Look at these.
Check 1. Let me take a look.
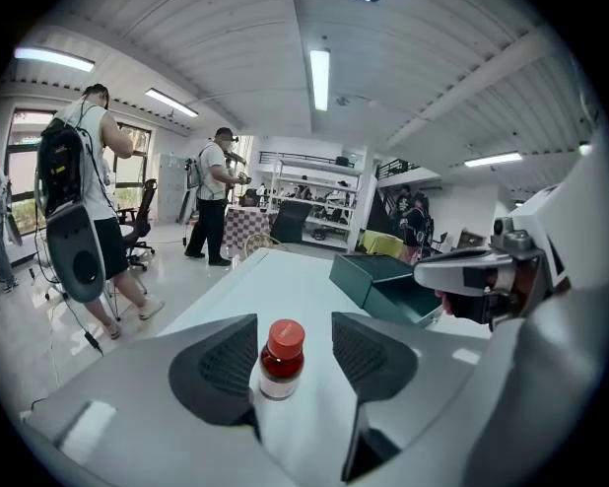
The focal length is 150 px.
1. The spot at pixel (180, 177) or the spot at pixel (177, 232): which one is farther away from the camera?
The spot at pixel (180, 177).
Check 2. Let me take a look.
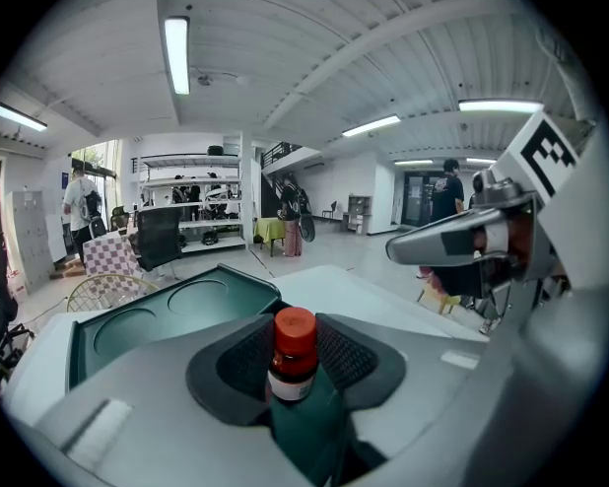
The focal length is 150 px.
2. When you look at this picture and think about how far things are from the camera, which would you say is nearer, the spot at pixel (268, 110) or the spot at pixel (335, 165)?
The spot at pixel (268, 110).
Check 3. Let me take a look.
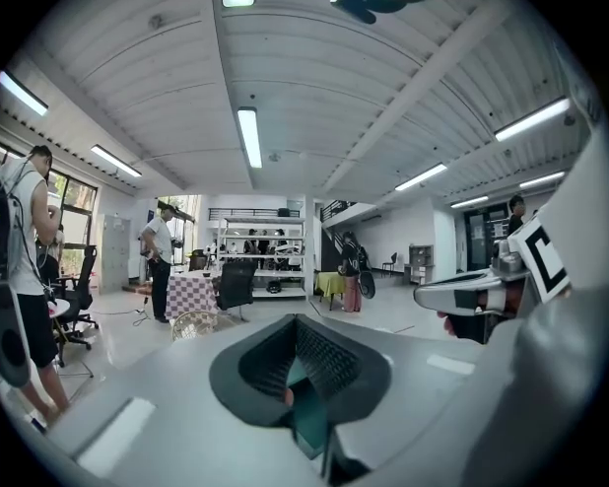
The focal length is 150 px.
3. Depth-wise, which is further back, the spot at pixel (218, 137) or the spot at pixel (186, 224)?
The spot at pixel (186, 224).
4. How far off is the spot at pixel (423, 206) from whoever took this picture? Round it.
436 cm.
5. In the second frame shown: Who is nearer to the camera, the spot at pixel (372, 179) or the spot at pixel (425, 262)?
The spot at pixel (425, 262).
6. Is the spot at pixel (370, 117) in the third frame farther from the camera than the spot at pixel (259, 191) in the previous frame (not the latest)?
No.
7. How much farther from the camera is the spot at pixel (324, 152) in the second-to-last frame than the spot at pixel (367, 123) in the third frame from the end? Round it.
207 cm.
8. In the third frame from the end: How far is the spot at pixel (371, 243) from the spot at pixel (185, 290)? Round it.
301 cm.
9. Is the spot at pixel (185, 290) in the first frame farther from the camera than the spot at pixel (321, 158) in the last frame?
No.
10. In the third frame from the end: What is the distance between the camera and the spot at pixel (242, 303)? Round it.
28 cm.
